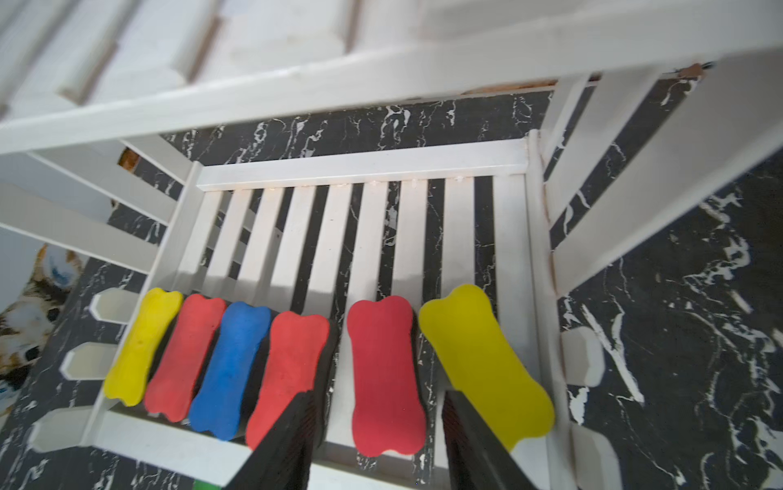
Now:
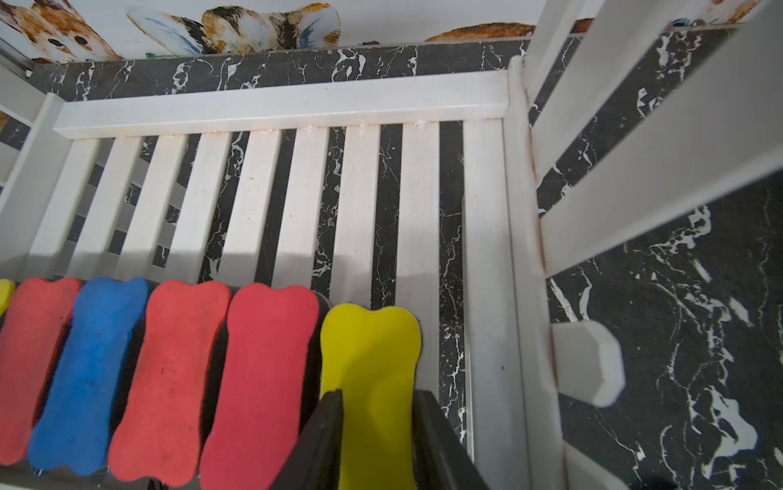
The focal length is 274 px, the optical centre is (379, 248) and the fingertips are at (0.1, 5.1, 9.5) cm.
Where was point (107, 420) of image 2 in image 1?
[239, 405]
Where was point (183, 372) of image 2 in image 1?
[296, 379]
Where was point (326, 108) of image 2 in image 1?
[388, 169]
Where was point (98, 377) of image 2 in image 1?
[234, 373]
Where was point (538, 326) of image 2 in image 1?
[550, 334]
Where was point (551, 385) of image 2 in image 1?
[560, 377]
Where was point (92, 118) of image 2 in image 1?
[221, 177]
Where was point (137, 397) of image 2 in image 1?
[265, 394]
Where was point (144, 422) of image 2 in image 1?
[270, 411]
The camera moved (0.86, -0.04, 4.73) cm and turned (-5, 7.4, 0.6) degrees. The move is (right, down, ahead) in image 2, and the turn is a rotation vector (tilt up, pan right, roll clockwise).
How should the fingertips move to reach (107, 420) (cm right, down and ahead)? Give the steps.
Match in image 1: (239, 405)
Lens distortion: small
Without the rotation = (239, 405) rotated by (5, -7.4, -0.6) degrees = (201, 387)
Shift in x = 201 - 107 = 94 px
Pixels from centre = 201 - 379 = -178 px
Depth = (focal length * move right - pixels from centre * move ahead) / shift = (274 * 0.86 - (-178) * 4.73) / 94 = (235.64 - (-841.94)) / 94 = 1077.58 / 94 = 11.5 cm
Right of the camera ≈ -11.4 cm
Down from the camera ≈ 6.7 cm
Offset = (right, down, depth) - fingertips = (-11.4, 6.7, 11.5) - (0.1, 5.1, 9.5) = (-11.5, 1.6, 2.0) cm
Between the fingers? no
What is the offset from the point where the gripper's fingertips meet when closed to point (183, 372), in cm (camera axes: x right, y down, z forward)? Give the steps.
Match in image 1: (296, 379)
Lens distortion: small
Without the rotation = (296, 379) rotated by (5, -7.4, -0.6) degrees = (261, 357)
Shift in x = 261 - 183 = 78 px
Pixels from centre = 261 - 379 = -118 px
Depth = (focal length * move right - pixels from centre * move ahead) / shift = (274 * 0.86 - (-118) * 4.73) / 78 = (235.64 - (-558.14)) / 78 = 793.78 / 78 = 10.2 cm
Right of the camera ≈ -7.3 cm
Down from the camera ≈ 4.3 cm
Offset = (right, down, depth) - fingertips = (-7.3, 4.3, 10.2) - (0.1, 5.1, 9.5) = (-7.4, -0.8, 0.7) cm
Between the fingers? no
